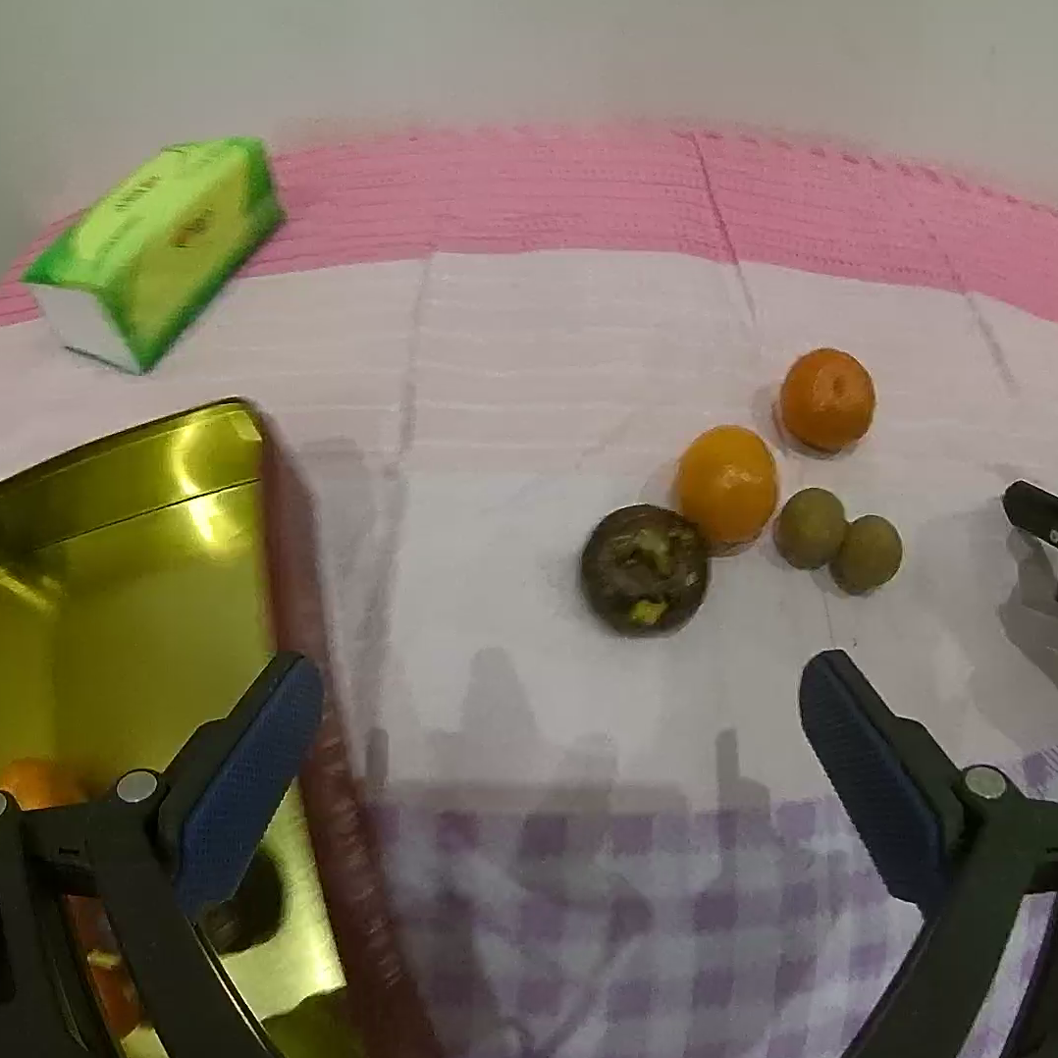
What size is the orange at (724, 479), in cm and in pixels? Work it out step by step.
True size ≈ 3.6 cm
Edge pixels: (692, 443), (765, 525)
Size in the image = √((765 - 692)² + (525 - 443)²) = 110 px
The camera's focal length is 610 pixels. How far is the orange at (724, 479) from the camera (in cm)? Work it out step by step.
Depth = focal length × true size / size in the image = 610 × 3.6 / 110 = 20.0 cm
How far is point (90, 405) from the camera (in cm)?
24.3
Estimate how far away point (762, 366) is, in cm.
24.9
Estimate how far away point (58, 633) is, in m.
0.178
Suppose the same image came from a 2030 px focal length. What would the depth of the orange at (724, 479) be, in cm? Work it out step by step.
Depth = focal length × true size / size in the image = 2030 × 3.6 / 110 = 66.4 cm
